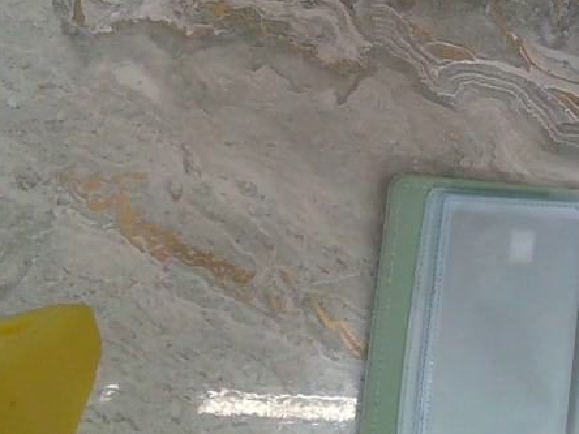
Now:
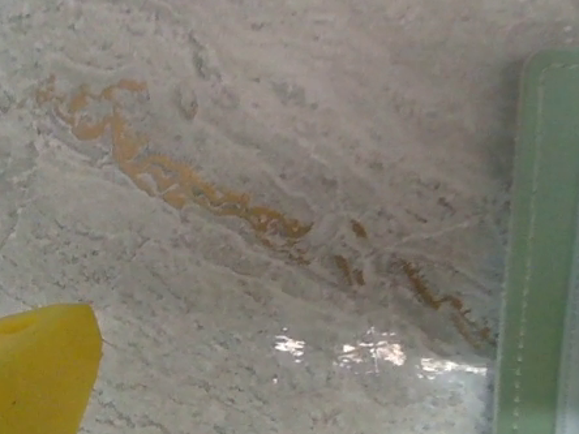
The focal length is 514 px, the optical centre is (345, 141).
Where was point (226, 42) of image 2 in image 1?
[207, 152]
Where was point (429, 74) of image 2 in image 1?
[335, 182]
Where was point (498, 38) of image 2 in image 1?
[377, 163]
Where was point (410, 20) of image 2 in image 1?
[326, 148]
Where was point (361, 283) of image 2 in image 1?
[285, 312]
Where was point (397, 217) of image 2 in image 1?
[310, 269]
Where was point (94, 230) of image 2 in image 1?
[94, 275]
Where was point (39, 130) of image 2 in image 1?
[59, 202]
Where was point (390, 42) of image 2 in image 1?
[313, 161]
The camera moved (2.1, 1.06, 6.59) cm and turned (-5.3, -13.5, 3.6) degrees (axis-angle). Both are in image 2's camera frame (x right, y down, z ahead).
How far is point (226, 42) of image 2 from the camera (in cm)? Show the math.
Same point in image 1: (207, 152)
Lens distortion: small
Without the rotation = (207, 152) rotated by (5.3, 13.5, -3.6) degrees = (331, 109)
Shift in x = 331 − 226 = 105 px
Pixels from centre = 331 − 345 = -14 px
Depth = (focal length × move right − pixels from centre × move ahead) / shift = (514 × 2.1 − (-14) × 6.59) / 105 = (1079.4 − (-92.26)) / 105 = 1171.66 / 105 = 11.2 cm
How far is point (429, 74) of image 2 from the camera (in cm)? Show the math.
Same point in image 1: (335, 182)
Lens distortion: small
Without the rotation = (335, 182) rotated by (5.3, 13.5, -3.6) degrees = (459, 131)
Shift in y = 131 − 74 = 57 px
Pixels from centre = 131 − 141 = -10 px
Depth = (focal length × move down − pixels from centre × move ahead) / shift = (514 × 1.06 − (-10) × 6.59) / 57 = (544.84 − (-65.9)) / 57 = 610.74 / 57 = 10.7 cm
